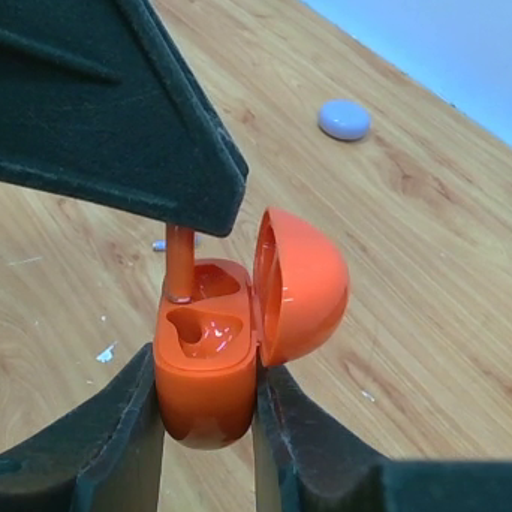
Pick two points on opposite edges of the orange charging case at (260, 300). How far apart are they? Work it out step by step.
Actual span ≈ 4.9 cm
Opposite edges: (162, 413), (320, 232)
Span in pixels = √((320 − 162)² + (413 − 232)²) = 240 px
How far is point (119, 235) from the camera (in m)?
0.416
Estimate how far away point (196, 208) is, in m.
0.117
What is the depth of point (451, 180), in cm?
54.0
